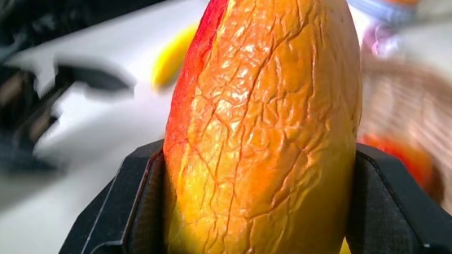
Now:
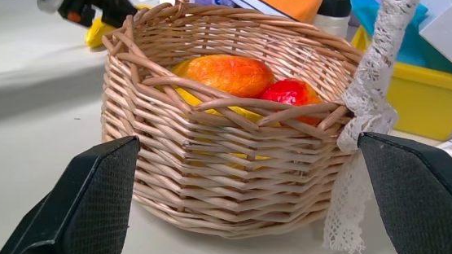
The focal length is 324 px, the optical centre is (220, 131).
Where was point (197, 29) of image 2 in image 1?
hidden
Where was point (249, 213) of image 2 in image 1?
out of view
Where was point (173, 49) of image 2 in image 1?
hidden
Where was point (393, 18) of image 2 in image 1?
out of view
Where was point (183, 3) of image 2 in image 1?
hidden
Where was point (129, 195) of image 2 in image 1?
on the gripper
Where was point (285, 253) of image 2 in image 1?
out of view
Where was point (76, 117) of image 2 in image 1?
hidden
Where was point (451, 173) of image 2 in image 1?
on the gripper
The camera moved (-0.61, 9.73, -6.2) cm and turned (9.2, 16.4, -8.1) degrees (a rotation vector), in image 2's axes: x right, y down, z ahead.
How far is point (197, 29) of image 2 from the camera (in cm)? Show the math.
Match in image 1: hidden, so can't triangulate
Depth ≈ 31.4 cm
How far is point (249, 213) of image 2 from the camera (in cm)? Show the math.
Match in image 1: out of view, so can't triangulate
Depth ≈ 19.8 cm
